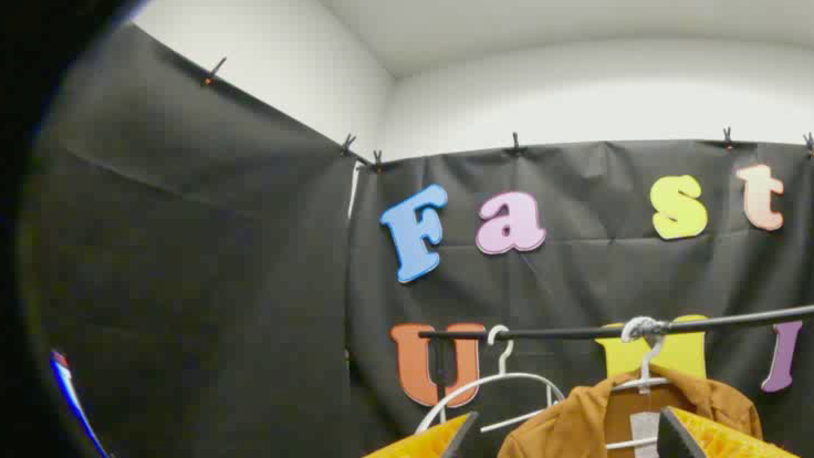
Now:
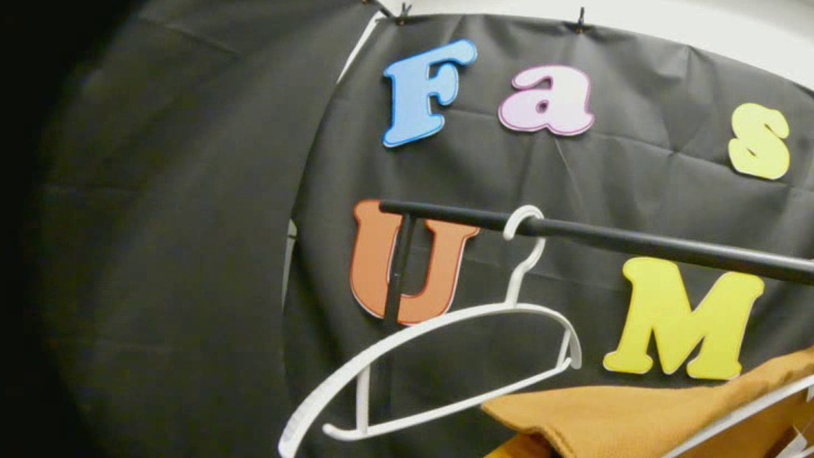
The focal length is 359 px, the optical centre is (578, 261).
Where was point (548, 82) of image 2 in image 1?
[505, 209]
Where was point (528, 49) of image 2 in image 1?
[483, 180]
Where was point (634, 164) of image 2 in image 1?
[583, 258]
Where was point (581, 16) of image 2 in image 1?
[515, 140]
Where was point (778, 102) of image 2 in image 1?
[686, 165]
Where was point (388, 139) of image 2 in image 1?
[401, 277]
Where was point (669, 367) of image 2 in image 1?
hidden
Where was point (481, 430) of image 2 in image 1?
out of view
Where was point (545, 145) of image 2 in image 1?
[516, 260]
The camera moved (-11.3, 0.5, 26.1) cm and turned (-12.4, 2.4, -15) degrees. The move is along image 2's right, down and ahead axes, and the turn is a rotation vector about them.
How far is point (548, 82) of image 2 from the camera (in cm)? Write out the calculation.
Match in image 1: (505, 209)
Lens distortion: too large to triangulate
Depth ≈ 72.3 cm
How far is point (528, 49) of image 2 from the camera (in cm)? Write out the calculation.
Match in image 1: (483, 180)
Lens distortion: too large to triangulate
Depth ≈ 72.5 cm
